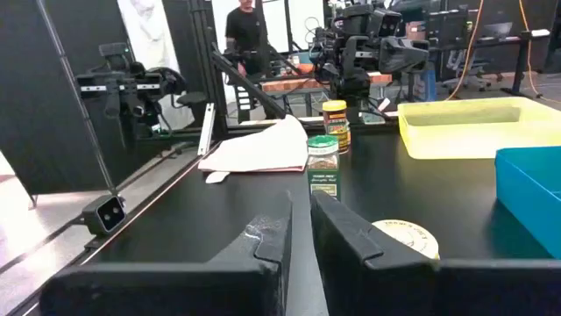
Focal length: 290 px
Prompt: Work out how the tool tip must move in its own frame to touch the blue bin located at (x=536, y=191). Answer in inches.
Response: 10.1 to the right, 3.2 down, 6.7 forward

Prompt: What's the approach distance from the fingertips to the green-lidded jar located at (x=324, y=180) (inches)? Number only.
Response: 10.2

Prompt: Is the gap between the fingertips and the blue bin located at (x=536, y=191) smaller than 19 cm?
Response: no

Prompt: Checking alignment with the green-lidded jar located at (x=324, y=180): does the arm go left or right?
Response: right

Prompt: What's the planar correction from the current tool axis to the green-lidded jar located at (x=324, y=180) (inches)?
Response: 2.0 to the right, 4.4 down

